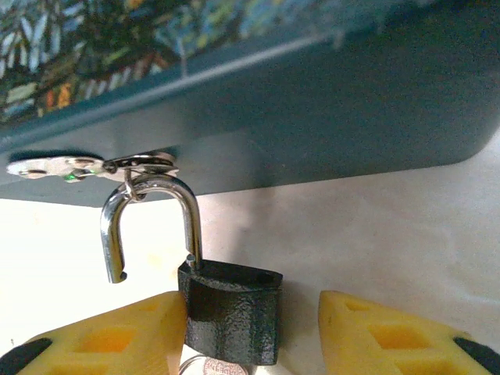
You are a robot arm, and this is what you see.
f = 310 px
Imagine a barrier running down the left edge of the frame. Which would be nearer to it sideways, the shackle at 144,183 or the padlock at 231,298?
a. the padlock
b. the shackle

b

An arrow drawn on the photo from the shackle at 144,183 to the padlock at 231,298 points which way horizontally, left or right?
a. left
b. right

b

